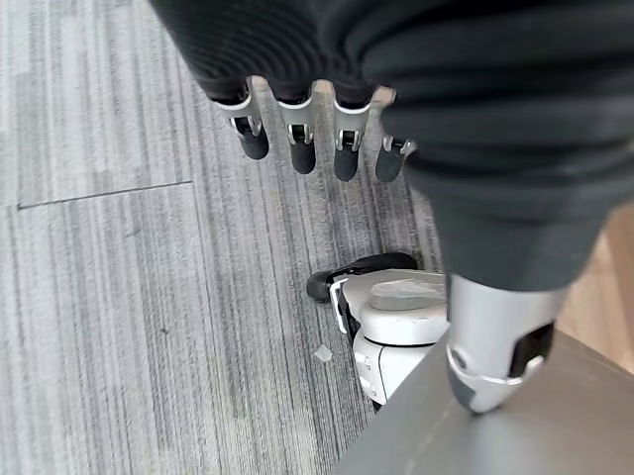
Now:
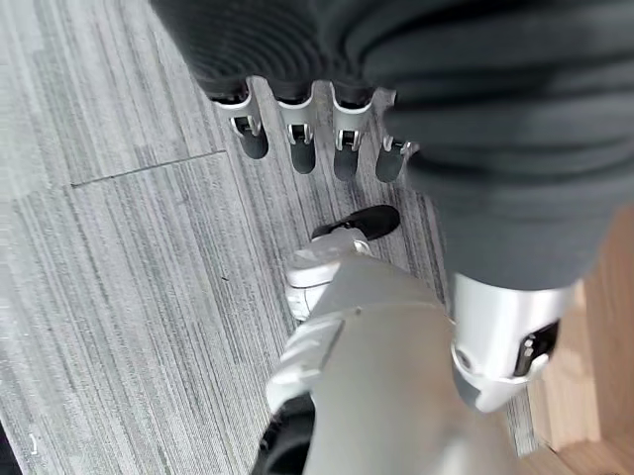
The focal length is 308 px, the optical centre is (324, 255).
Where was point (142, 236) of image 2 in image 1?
[79, 269]
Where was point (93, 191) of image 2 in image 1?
[38, 214]
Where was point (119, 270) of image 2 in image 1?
[44, 308]
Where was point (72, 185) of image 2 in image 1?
[18, 206]
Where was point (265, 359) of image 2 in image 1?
[200, 449]
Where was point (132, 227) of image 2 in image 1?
[70, 258]
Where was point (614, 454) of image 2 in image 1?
out of view
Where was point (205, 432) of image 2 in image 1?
out of view
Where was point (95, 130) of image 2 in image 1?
[57, 151]
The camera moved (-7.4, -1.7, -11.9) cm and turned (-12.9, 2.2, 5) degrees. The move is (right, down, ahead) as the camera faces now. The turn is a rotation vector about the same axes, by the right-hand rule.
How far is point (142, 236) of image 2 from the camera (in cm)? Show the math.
Same point in image 1: (79, 269)
Lens distortion: small
Without the rotation = (79, 269) rotated by (12.9, -2.2, -5) degrees = (56, 221)
Parallax in x = 56 − 142 = -86 px
Pixels from centre = 56 − 324 = -268 px
Depth = (focal length × move right − pixels from centre × move ahead) / parallax = (308 × (-7.4) − (-268) × (-11.9)) / (-86) = (-2279.2 − 3189.2) / (-86) = -5468.4 / (-86) = 63.6 cm
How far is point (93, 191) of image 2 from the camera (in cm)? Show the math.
Same point in image 1: (38, 214)
Lens distortion: small
Without the rotation = (38, 214) rotated by (12.9, -2.2, -5) degrees = (-6, 166)
Parallax in x = -6 − 93 = -99 px
Pixels from centre = -6 − 324 = -330 px
Depth = (focal length × move right − pixels from centre × move ahead) / parallax = (308 × (-7.4) − (-330) × (-11.9)) / (-99) = (-2279.2 − 3927) / (-99) = -6206.2 / (-99) = 62.7 cm
